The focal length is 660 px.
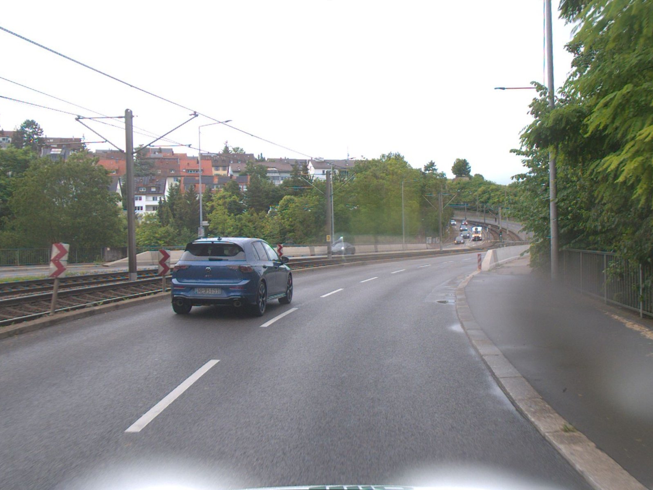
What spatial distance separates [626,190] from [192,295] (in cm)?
703

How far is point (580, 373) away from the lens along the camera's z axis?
281 inches

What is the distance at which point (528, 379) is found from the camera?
703 cm

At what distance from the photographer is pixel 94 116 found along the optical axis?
23106 millimetres

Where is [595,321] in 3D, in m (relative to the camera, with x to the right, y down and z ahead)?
(4.28, 1.15, 10.50)

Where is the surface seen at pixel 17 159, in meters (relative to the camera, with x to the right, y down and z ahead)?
(-23.92, -6.34, 50.93)

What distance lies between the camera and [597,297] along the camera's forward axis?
46.1 feet

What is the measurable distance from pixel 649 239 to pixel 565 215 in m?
6.36

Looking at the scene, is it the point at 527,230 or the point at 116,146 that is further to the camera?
the point at 116,146

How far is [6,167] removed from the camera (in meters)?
50.1

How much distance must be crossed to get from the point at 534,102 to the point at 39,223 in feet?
129

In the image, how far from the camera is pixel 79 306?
14.6 meters

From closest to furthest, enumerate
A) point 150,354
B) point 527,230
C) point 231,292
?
point 150,354, point 231,292, point 527,230

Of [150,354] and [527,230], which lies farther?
[527,230]

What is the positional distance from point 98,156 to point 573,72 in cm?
3970

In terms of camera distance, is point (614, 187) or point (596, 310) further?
point (596, 310)

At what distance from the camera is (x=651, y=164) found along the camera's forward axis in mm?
7404

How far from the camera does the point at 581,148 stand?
407 inches

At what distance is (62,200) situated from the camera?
139ft

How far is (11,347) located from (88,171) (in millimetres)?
36564

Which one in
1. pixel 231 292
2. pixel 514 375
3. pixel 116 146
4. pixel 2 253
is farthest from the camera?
pixel 2 253

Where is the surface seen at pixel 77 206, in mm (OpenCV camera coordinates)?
(-15895, -2381, 42056)

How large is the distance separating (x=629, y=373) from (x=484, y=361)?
72.8 inches
